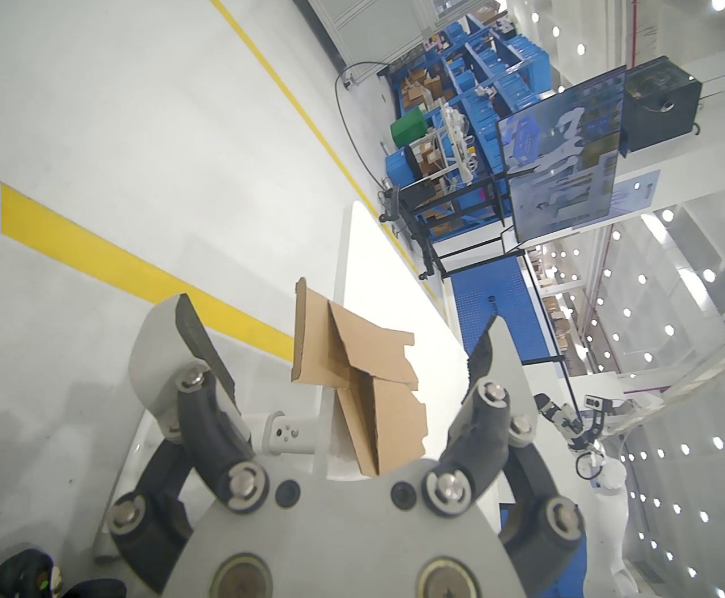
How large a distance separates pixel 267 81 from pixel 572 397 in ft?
12.408

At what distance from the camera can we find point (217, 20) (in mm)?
1184

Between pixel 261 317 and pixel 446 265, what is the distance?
3669 mm

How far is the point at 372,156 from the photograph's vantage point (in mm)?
2760

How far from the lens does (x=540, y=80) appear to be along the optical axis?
3386 millimetres

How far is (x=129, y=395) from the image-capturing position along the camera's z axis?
1.939 ft

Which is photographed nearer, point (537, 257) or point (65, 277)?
point (65, 277)

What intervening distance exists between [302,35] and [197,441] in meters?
2.959

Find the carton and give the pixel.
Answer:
(362, 373)

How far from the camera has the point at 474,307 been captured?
147.66 inches

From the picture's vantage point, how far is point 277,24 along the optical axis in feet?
5.639

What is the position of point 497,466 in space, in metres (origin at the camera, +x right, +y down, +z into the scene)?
(0.037, 0.040, 0.064)

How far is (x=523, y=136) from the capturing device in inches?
73.43

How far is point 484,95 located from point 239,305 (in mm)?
4367

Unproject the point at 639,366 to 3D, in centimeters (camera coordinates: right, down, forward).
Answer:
(518.3, 110.4, 442.9)

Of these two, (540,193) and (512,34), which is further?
(512,34)

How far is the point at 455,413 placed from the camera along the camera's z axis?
60.6 centimetres

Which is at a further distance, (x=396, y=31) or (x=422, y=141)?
(x=422, y=141)
